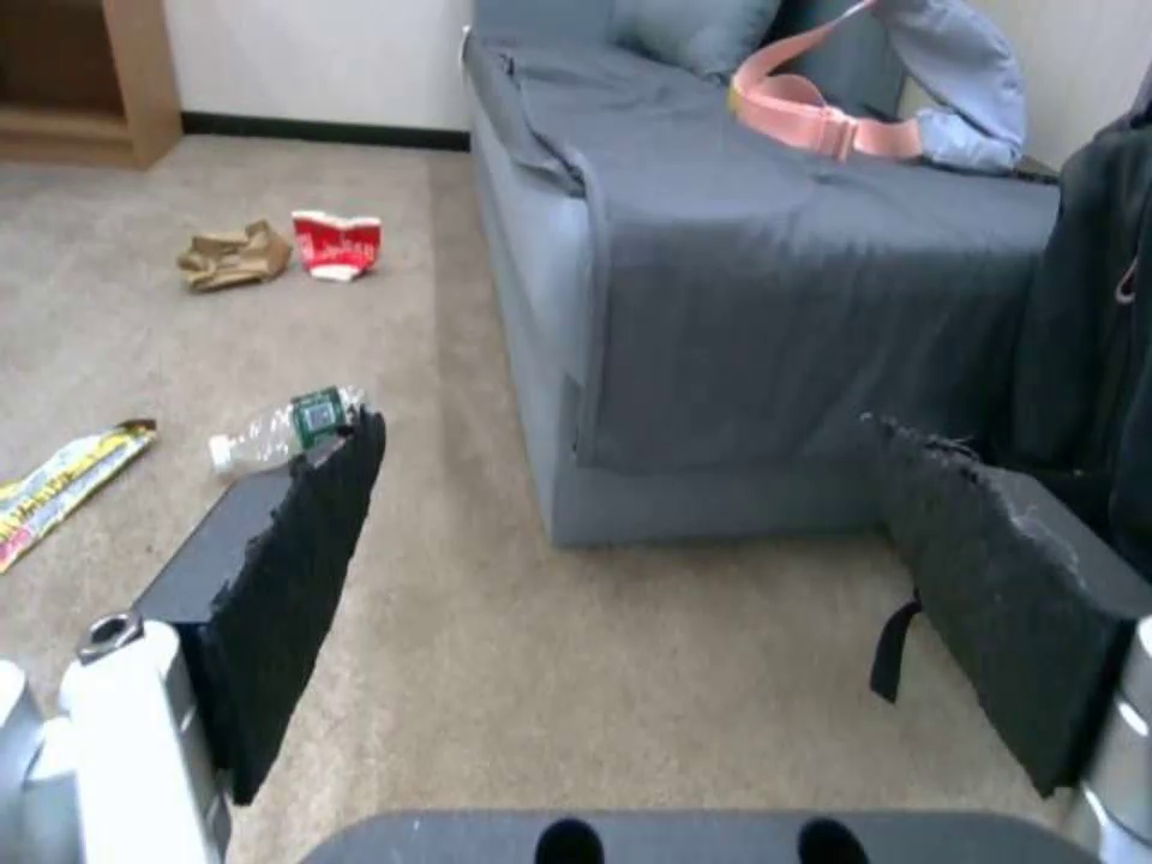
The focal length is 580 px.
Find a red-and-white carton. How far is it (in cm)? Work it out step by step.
Position in the image: (336, 244)
Edges: (297, 242), (379, 252)
Apparent size = sqrt((379 - 297)**2 + (252 - 242)**2) = 83 px
Physical size ~ 15.5 cm
Depth = focal length * physical size / apparent size = 580 * 15.5 / 83 = 108.3 cm
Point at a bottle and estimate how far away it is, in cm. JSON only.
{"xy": [288, 426], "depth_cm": 71.2}
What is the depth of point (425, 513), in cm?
70.5
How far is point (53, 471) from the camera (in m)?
0.642
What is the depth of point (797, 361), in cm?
56.3
